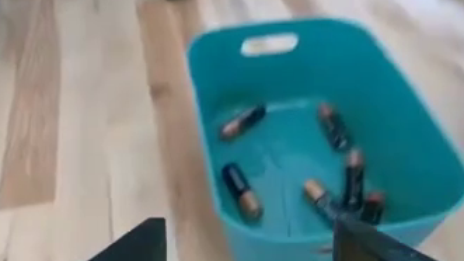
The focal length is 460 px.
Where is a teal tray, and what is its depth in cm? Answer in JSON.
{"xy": [330, 66], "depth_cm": 38.6}
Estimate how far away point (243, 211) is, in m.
0.330
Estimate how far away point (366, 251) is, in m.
0.084
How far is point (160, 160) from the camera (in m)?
0.379
